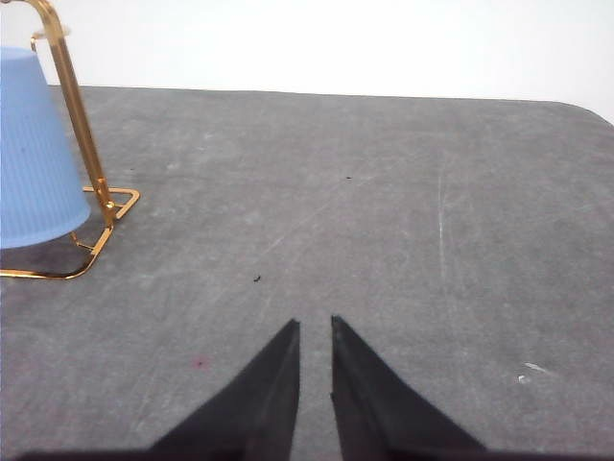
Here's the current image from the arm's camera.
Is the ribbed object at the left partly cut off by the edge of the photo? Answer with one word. Yes
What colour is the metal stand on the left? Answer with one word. Gold
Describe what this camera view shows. A mostly bare, dark surface with scuffs and small marks stretches across the view, with a pale background behind it. At the left edge, a ribbed cup-like object hangs by a metal wire stand, partly out of frame. The blurry dark tips of a gripper reach in from the bottom.
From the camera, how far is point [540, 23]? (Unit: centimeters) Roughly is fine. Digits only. 62
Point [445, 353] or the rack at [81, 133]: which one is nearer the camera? point [445, 353]
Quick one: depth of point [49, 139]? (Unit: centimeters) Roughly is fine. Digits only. 27
